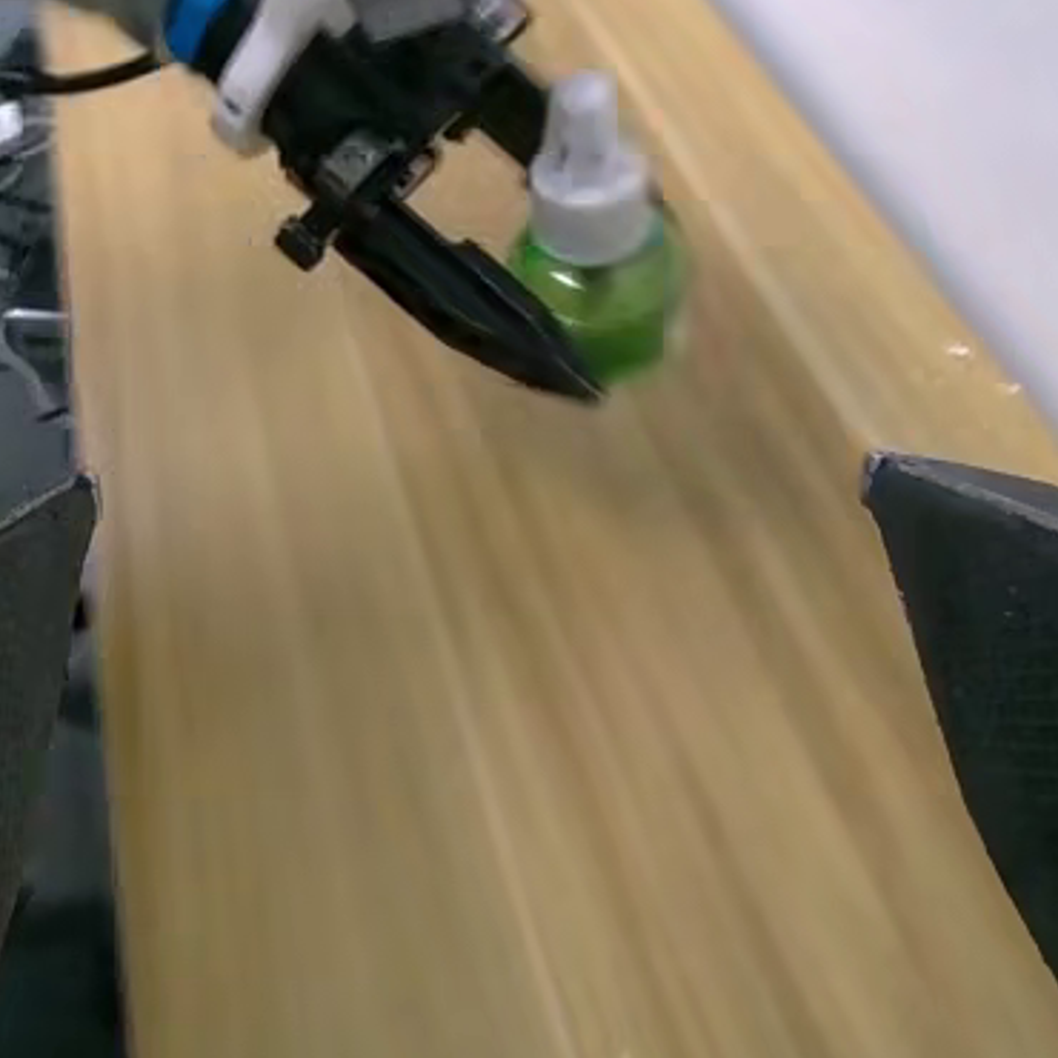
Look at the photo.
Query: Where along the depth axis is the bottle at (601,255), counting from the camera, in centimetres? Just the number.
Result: 29.3
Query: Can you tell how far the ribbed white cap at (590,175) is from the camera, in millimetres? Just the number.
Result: 278
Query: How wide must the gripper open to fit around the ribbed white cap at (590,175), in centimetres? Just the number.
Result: 2.9
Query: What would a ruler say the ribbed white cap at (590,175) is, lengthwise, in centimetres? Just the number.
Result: 5.1
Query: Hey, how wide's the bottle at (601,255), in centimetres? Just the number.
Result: 4.4
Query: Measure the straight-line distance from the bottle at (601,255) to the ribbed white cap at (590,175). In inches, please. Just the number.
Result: 1.0
